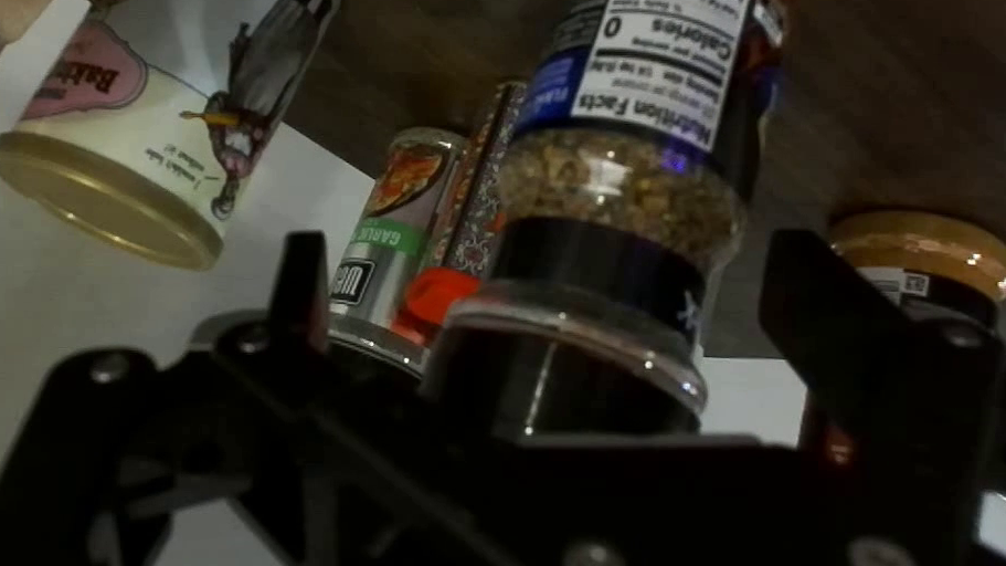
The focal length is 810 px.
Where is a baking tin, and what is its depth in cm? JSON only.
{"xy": [184, 54], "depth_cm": 22.0}
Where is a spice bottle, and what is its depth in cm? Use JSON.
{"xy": [647, 54], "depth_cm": 16.3}
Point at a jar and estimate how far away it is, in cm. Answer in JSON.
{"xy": [924, 258], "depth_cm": 25.4}
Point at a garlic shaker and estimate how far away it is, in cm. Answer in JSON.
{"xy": [394, 216], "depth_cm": 31.3}
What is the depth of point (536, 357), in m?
0.14
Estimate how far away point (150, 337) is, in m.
0.45
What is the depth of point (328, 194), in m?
0.51
